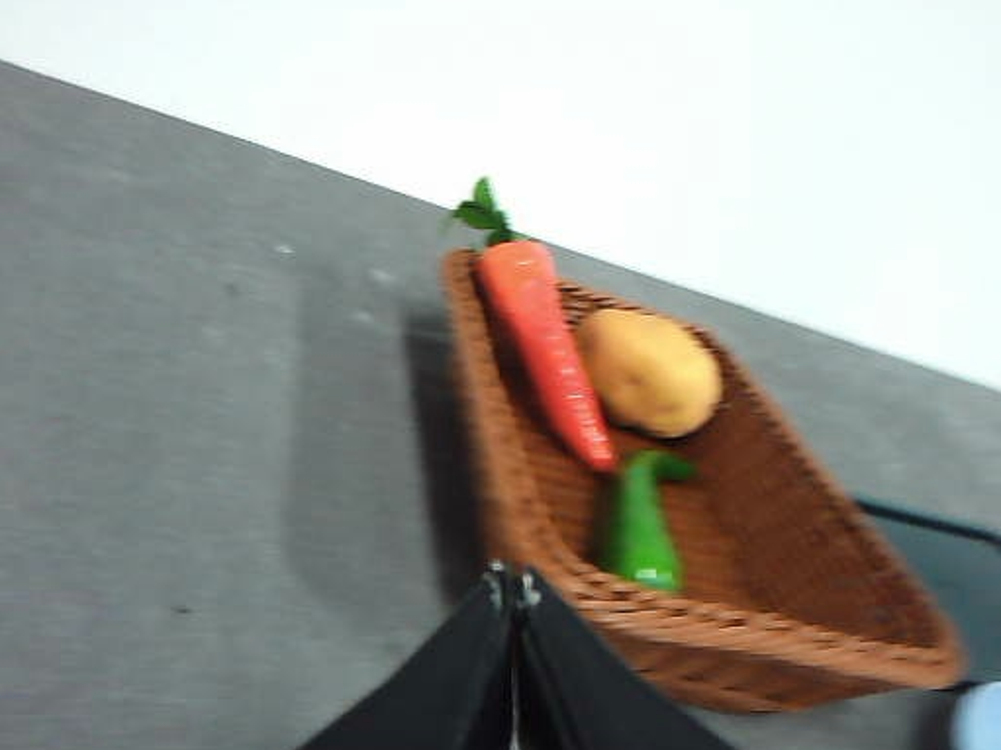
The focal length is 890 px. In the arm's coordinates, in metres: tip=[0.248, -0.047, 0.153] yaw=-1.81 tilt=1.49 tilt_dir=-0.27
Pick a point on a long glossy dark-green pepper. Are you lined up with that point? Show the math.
Long glossy dark-green pepper: pixel (637, 523)
Where the gripper would land if lowered straight down: below the picture
Gap right in the picture ≈ 0.093 m
Gap up in the picture ≈ 0.207 m
Picture right, in the arm's axes = (cos(yaw), sin(yaw)) = (cos(-1.81), sin(-1.81)) = (-0.237, -0.972)
Picture up, in the arm's axes = (-sin(yaw), cos(yaw)) = (0.972, -0.237)
Move = gap right · picture right + gap up · picture up = 0.093 · (-0.237, -0.972) + 0.207 · (0.972, -0.237) = (0.179, -0.139) m
Goal = tip + move = (0.248, -0.047) + (0.179, -0.139) = (0.427, -0.186) m
Distance to move = √(0.179² + (-0.139)²) = 0.227 m
Lined up (within 0.02 m)? 0.227 ≥ 0.02, so no
